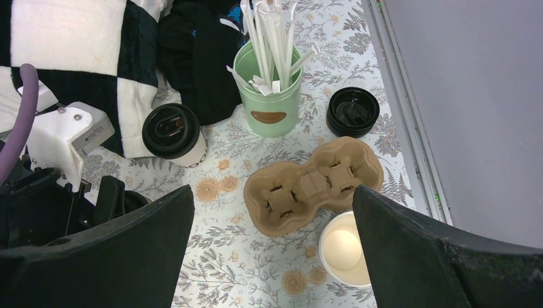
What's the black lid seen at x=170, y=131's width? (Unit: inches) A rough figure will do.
3 inches

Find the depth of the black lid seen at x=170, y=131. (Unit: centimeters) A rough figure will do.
42 centimeters

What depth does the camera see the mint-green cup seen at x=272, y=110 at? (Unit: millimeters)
438 millimeters

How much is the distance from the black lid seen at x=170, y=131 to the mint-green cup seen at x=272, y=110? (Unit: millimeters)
159 millimeters

